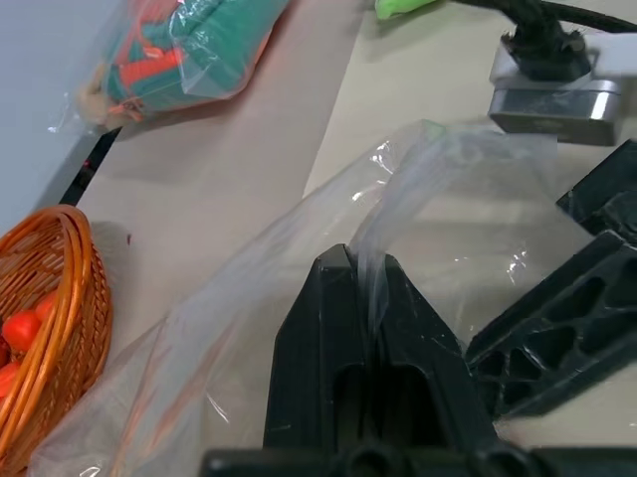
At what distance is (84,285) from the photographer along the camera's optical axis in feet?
0.837

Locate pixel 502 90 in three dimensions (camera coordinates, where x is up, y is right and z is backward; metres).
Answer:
(0.046, 0.057, -0.120)

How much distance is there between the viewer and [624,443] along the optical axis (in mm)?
135

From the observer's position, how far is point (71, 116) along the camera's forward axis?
47.0cm

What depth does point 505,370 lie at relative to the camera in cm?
9.0

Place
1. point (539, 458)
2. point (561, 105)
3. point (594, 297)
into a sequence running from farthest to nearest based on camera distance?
point (561, 105) > point (594, 297) > point (539, 458)

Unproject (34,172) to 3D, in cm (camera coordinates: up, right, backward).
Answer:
(10.1, -42.8, -58.5)

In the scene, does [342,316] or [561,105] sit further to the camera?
[561,105]

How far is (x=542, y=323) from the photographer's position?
0.281ft

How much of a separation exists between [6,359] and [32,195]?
13.93 inches

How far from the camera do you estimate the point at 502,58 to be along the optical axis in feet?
0.386

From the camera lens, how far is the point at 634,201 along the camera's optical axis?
9.5cm

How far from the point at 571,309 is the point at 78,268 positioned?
0.276 metres

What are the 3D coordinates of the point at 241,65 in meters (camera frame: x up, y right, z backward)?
(0.167, -0.073, -0.372)

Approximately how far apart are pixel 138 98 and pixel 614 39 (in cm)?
40.8

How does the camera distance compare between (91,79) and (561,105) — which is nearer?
(561,105)

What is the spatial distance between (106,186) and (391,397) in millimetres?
511

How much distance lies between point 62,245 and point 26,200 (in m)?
0.293

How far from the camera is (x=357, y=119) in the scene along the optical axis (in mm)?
302

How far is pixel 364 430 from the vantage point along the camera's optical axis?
0.066 m

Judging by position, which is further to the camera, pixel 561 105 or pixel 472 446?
pixel 561 105

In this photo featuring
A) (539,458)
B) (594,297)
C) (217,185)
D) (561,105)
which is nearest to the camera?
(539,458)

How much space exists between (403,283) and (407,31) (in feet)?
1.021
